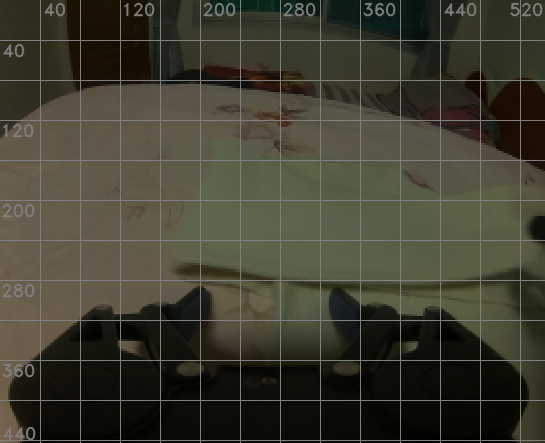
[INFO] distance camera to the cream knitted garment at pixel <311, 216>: 20.4 centimetres
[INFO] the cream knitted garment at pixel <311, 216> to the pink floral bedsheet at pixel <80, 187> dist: 22.4 centimetres
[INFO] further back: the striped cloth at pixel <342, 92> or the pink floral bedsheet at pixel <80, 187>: the striped cloth
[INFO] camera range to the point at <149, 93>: 40.7 centimetres
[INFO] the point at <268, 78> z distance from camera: 121.6 centimetres
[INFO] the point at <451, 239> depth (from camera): 20.0 centimetres
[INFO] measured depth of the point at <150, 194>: 21.4 centimetres
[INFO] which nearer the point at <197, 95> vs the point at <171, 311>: the point at <171, 311>
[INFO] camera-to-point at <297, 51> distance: 154.3 centimetres
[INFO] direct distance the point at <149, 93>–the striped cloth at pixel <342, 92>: 144.1 centimetres
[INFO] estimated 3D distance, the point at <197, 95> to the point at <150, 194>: 26.4 centimetres
